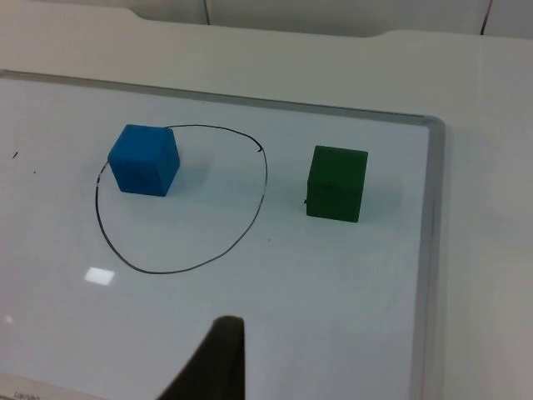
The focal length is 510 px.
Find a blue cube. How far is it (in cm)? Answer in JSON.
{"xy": [143, 158], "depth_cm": 47.5}
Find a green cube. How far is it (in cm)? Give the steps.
Location: (336, 182)
Endpoints: (330, 218), (340, 148)
Size in the image = √((340 - 330)² + (218 - 148)²) = 71 px
Real size ≈ 6.6 cm
Depth = focal length · real size / size in the image = 510 · 6.6 / 71 = 47.4 cm
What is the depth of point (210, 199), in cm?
50.7
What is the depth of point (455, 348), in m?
0.39
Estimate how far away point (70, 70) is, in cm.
68.1
